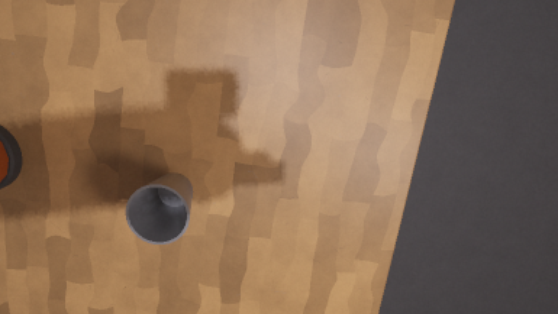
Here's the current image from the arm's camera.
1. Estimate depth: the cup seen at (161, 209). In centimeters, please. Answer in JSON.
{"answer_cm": 46.2}
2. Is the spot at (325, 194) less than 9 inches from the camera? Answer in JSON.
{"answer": false}
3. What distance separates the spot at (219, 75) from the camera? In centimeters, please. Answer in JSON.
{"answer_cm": 45.7}
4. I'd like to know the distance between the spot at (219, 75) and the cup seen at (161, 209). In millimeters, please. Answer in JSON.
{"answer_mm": 178}
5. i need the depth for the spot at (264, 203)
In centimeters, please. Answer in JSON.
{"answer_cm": 49.2}
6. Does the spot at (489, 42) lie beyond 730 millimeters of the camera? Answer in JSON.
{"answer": true}
